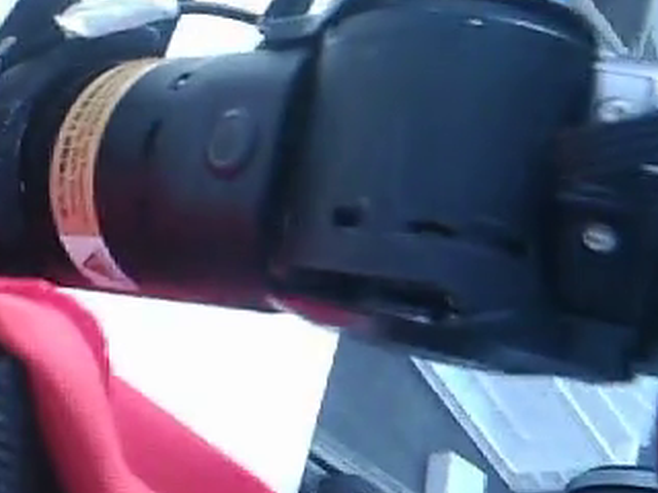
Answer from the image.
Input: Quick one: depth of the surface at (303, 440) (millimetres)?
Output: ~491 millimetres.
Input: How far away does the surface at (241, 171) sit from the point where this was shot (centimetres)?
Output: ~19.8 centimetres.
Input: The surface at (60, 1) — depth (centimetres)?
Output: ~25.9 centimetres.
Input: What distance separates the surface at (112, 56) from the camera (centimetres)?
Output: ~25.8 centimetres.
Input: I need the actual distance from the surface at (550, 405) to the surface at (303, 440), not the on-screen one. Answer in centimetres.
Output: ~121.1 centimetres.
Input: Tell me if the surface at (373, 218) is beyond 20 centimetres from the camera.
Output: No.
